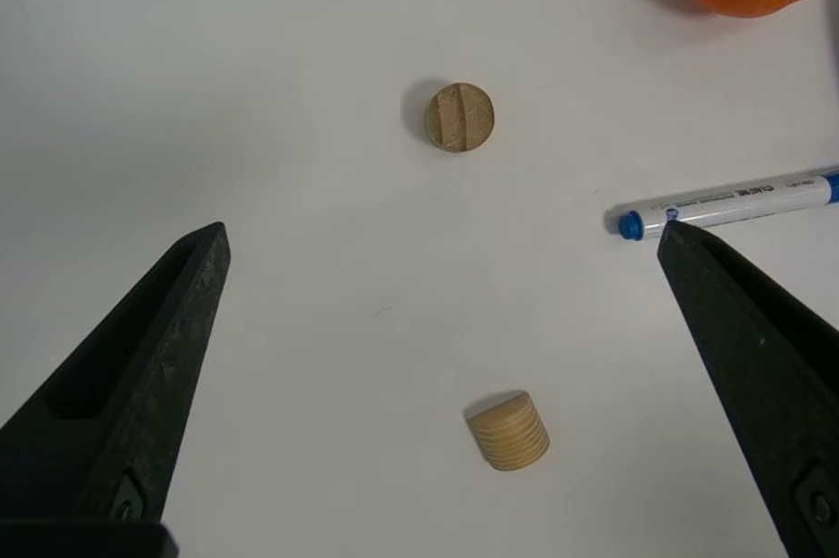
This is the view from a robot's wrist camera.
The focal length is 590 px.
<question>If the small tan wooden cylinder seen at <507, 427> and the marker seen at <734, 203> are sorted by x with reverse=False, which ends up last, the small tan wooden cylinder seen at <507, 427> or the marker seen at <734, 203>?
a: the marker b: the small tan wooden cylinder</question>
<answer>a</answer>
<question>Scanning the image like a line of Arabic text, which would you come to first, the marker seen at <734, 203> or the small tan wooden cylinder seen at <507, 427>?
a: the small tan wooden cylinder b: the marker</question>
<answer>b</answer>
